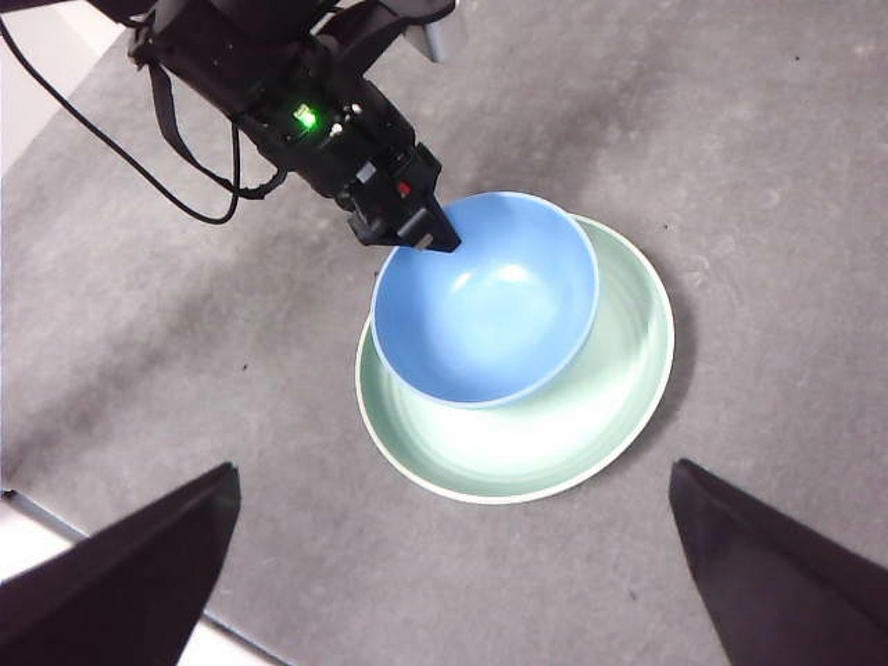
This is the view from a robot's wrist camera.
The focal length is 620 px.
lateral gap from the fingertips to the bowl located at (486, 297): 2.1 cm right
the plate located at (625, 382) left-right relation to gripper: right
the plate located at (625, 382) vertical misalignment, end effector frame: 9.1 cm down
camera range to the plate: 37.3 cm
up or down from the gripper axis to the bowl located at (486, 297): down
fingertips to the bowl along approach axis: 29.0 cm
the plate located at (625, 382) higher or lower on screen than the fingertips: higher
